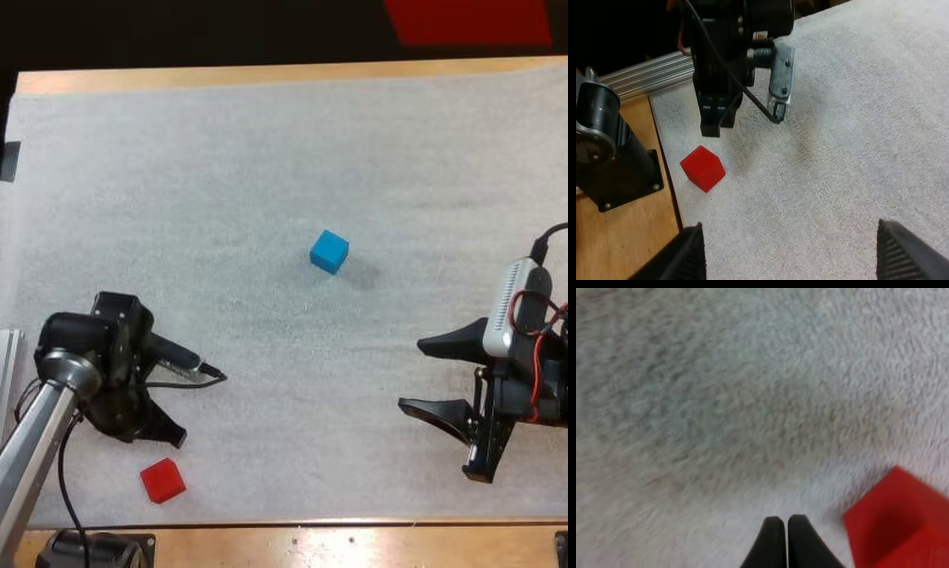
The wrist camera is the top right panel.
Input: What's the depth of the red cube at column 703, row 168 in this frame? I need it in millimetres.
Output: 487 millimetres
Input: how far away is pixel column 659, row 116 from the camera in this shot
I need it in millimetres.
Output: 624 millimetres
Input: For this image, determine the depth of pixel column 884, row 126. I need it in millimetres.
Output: 534 millimetres
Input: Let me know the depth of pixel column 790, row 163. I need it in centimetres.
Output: 51.9 centimetres
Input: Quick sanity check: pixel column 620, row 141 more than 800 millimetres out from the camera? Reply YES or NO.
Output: NO
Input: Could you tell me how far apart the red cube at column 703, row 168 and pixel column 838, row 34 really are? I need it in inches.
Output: 14.9 inches
